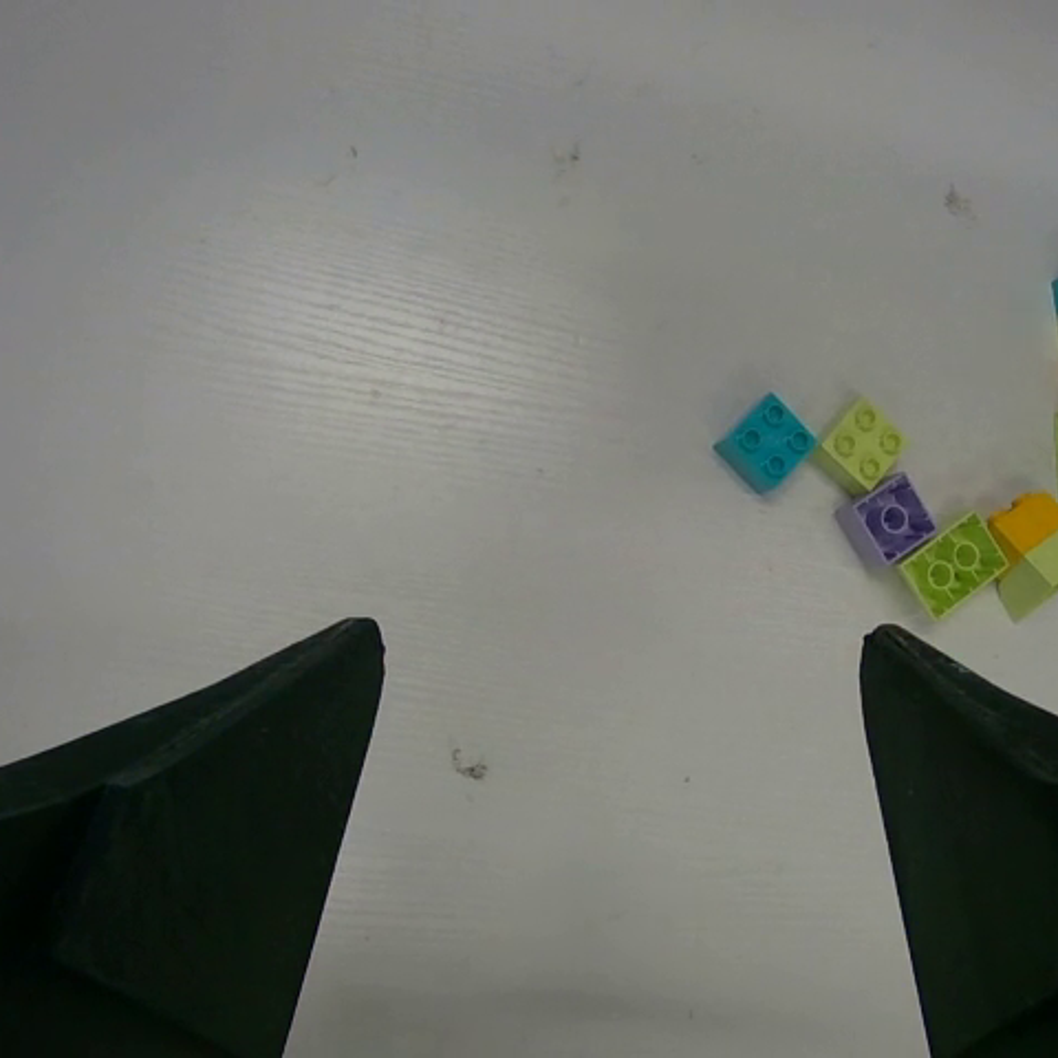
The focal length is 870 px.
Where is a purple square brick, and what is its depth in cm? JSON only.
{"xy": [887, 523], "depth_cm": 39.7}
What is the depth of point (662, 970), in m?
0.371
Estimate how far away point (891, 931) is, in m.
0.395
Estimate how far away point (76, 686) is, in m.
0.329
